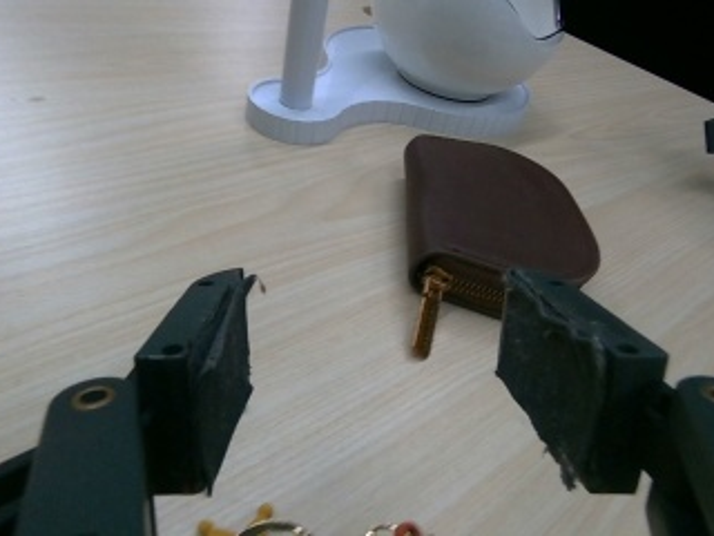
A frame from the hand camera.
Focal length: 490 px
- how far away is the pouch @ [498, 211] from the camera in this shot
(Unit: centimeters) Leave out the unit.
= 22.7
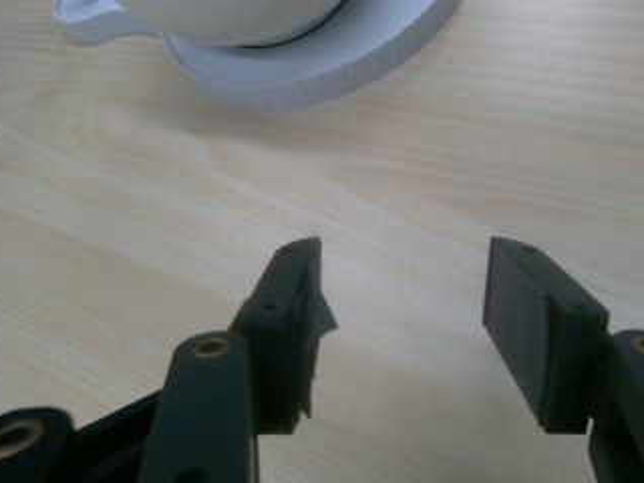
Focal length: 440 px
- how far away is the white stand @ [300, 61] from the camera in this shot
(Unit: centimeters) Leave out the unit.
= 19.8
